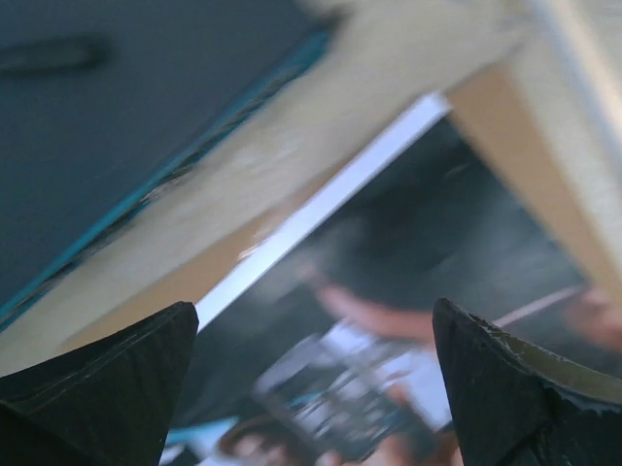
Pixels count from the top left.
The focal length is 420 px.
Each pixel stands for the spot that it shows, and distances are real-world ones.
How far apart, point to point, are the spot at pixel (x=500, y=176) and the spot at pixel (x=75, y=311)?
Just about 33.9 cm.

Depth to the spot at pixel (x=75, y=311), please.
That's 34.2 cm.

Tell me if the spot at pixel (x=577, y=414) is farther away than the spot at pixel (x=481, y=348). Yes or no?
no

Depth estimate for the spot at pixel (x=67, y=71), please.
The spot at pixel (x=67, y=71) sits about 26.6 cm away.

How far into the scene is the spot at pixel (x=216, y=422), counting from the camera?
Looks like 33.6 cm.

Quick one: depth of the spot at pixel (x=327, y=121)?
29.2 cm or so.

